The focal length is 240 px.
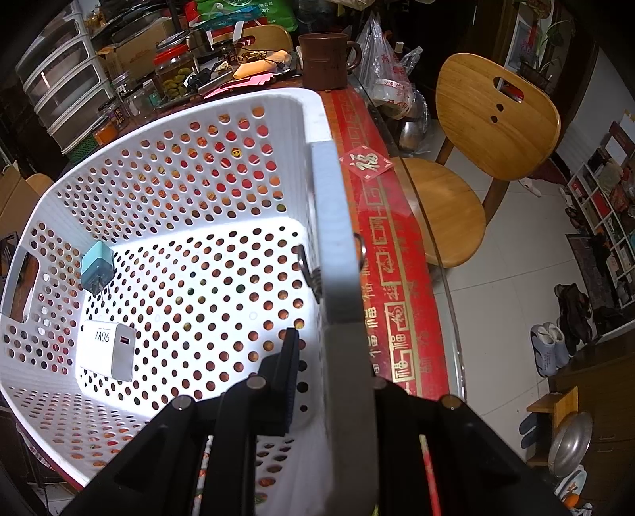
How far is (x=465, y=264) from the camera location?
0.99 metres

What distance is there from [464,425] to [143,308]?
26.3 centimetres

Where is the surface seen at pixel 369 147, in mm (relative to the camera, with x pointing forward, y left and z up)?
(286, -74, 165)

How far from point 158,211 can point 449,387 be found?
12.49 inches

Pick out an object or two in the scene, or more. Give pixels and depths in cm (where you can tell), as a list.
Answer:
- brown mug (326, 60)
- wooden chair (492, 131): 49.2 cm
- teal charger (97, 268)

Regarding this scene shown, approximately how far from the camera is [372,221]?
23.4 cm

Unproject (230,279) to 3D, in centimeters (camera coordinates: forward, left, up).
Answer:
(21.0, 7.3, -0.6)

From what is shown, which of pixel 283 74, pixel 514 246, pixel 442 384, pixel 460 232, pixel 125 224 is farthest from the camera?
pixel 514 246

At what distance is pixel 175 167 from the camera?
16.8cm

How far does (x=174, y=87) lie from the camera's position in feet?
1.25

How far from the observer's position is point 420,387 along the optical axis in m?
0.16

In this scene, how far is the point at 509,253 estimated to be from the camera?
1.00 m

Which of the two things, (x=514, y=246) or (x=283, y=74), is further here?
(x=514, y=246)

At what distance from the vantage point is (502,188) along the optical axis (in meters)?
0.59

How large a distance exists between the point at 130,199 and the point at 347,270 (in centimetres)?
23.2

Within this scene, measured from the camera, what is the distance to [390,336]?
184 mm

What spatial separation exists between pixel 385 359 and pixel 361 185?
0.600ft

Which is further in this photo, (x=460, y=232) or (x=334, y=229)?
(x=460, y=232)
